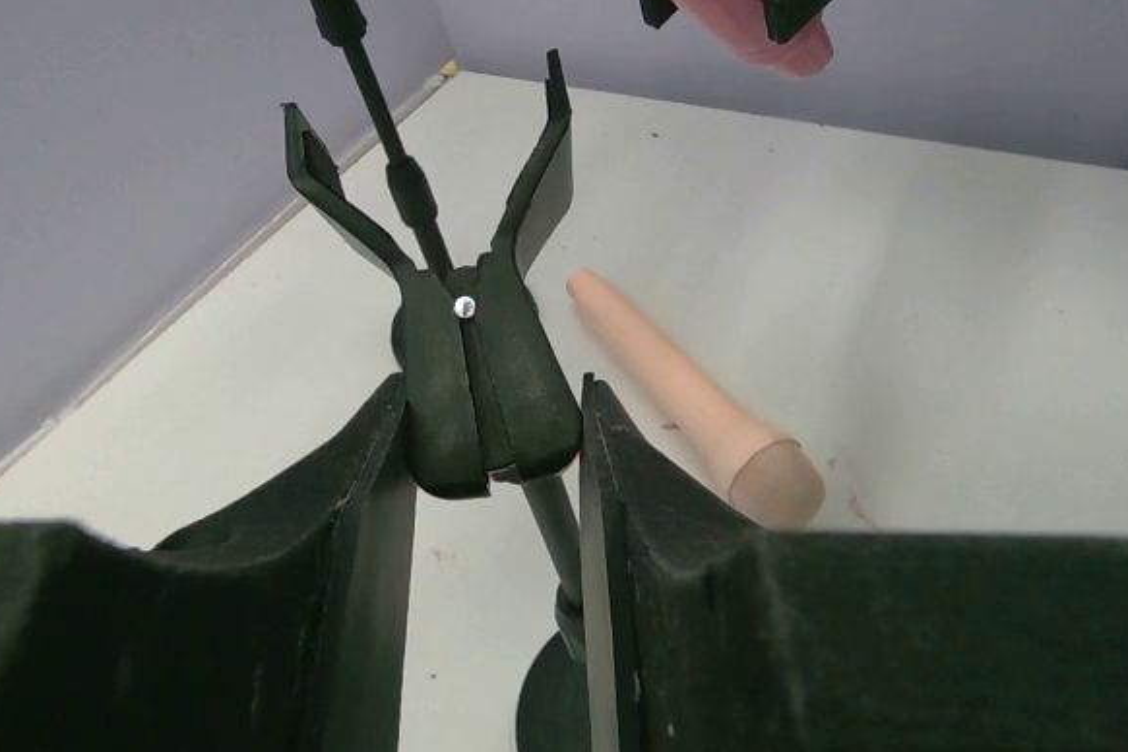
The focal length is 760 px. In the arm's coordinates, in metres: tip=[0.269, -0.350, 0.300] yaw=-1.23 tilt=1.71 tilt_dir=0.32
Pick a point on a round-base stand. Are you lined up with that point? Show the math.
Round-base stand: at (555, 725)
Where the gripper would land if it went straight down: (503, 399)
Error right in the image ≈ -0.042 m (measured parallel to the ground, though from here the point appears right of the landing spot)
Error up in the image ≈ 0.031 m (measured parallel to the ground, though from here the point appears below the landing spot)
Image right, in the arm's axes = (cos(yaw), sin(yaw)) = (cos(-1.23), sin(-1.23)) = (0.334, -0.942)
Image up, in the arm's axes = (-sin(yaw), cos(yaw)) = (0.942, 0.334)
Move = error right × image right + error up × image up = -0.042 × (0.334, -0.942) + 0.031 × (0.942, 0.334) = (0.015, 0.050) m
New position = tip + move = (0.269, -0.350) + (0.015, 0.050) = (0.284, -0.300) m
Distance to move = √(0.015² + 0.050²) = 0.052 m
Lined up (within 0.02 m)? 0.052 ≥ 0.02, so no
